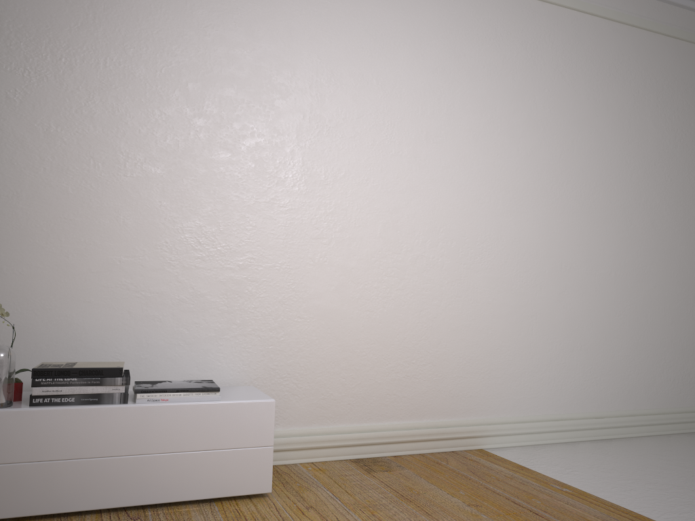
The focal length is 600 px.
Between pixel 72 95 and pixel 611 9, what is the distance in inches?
139

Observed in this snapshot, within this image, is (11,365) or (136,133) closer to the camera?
(11,365)

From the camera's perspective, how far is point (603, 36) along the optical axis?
13.8ft

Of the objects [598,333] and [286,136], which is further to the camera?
[598,333]

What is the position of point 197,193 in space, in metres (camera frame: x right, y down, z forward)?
(-0.88, -0.35, 3.06)

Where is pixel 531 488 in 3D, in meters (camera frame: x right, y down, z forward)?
(0.77, 1.09, 2.88)

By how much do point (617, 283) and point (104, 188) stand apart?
10.8 ft

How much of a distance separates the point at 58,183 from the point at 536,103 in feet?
9.42

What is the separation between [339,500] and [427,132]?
6.98 feet

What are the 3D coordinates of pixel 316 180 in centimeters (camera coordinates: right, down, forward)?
(-30, -45, 332)

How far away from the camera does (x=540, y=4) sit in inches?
158

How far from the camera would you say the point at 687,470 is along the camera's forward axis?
3.33m

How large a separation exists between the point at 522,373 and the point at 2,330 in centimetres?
286

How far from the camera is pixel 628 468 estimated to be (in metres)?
3.33

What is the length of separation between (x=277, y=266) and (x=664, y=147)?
3018 mm

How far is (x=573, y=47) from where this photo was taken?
410cm

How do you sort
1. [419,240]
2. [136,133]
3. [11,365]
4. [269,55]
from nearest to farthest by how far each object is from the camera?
[11,365], [136,133], [269,55], [419,240]

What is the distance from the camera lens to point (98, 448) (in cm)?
235

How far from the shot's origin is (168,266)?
299 centimetres

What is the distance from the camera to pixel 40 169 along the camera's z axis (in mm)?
2788

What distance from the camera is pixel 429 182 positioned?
3.60m

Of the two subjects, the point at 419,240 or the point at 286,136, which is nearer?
the point at 286,136

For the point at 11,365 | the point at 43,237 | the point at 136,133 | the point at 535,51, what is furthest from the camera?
the point at 535,51
